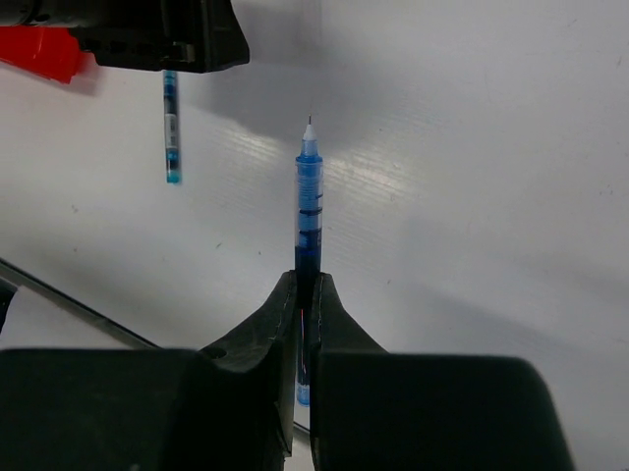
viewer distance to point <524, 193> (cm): 26
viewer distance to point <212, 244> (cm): 33
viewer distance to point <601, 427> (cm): 25
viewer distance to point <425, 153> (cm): 28
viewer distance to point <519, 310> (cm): 26
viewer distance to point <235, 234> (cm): 32
